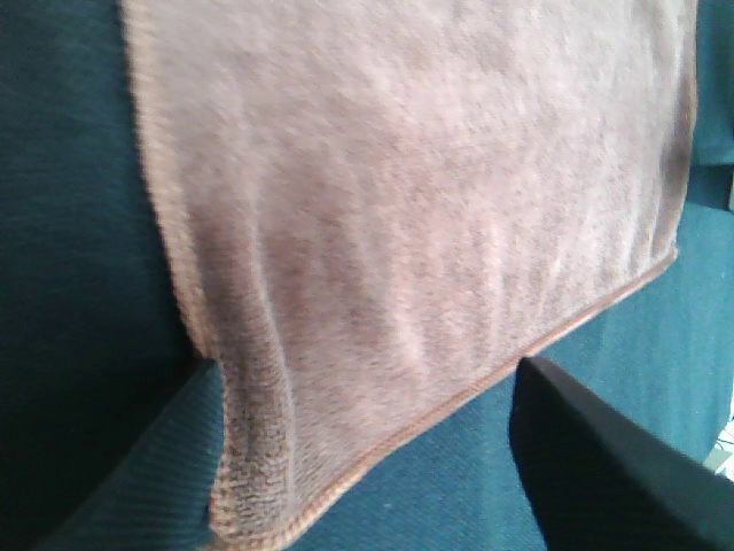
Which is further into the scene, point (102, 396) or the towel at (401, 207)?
the towel at (401, 207)
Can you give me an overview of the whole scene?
A soft, pinkish-beige cloth fills most of the view, with a fold along its left side and a corner near the bottom. It rests on a dark teal surface. Two dark, blurry gripper fingers reach in from the bottom of the frame, on either side of the cloth's lower corner.
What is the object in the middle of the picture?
It is a pinkish-beige cloth with a stitched edge, like a small towel.
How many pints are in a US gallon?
Eight pints.
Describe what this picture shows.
A close-up of a pale pinkish cloth with stitched edges lying on a dark blue-green surface, with two dark gripper fingers at the bottom.
